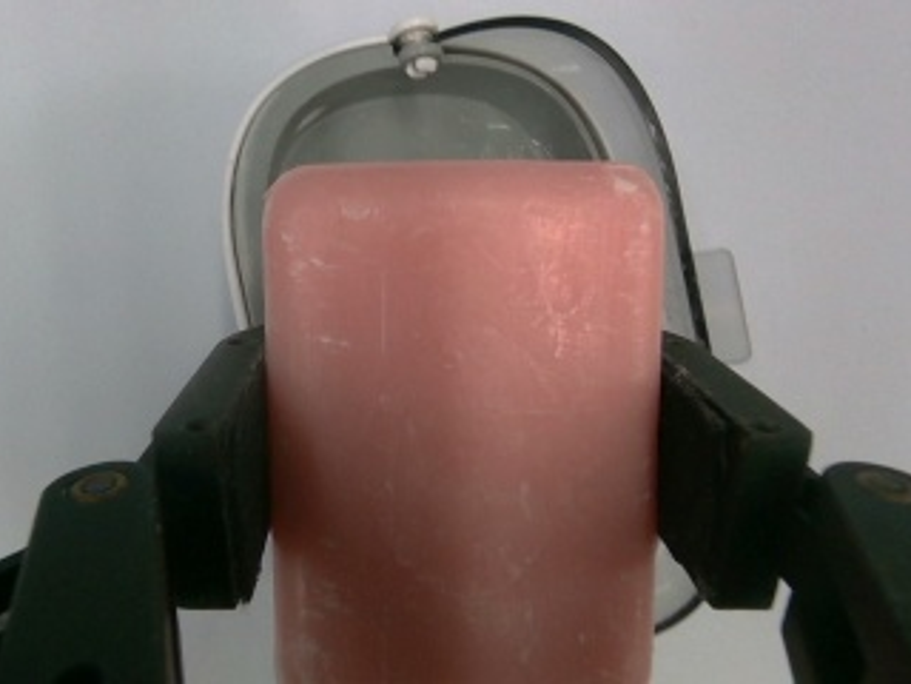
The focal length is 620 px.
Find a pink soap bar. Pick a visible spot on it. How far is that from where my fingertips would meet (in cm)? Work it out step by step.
Where the fingertips would meet: pixel (452, 377), depth ≈ 11.2 cm
Pink soap bar: pixel (465, 277), depth ≈ 7.4 cm
Ahead = object depth - fingertip depth = 7.4 - 11.2 = -3.8 cm
Right of the fingertips ≈ -0.1 cm
Down from the fingertips ≈ -1.4 cm
Distance = √(ahead² + right² + down²) = √((-3.8)² + (-0.1)² + (-1.4)²) = 4.1 cm
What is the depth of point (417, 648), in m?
0.080
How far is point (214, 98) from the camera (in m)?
0.167
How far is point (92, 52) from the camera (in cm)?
16.6
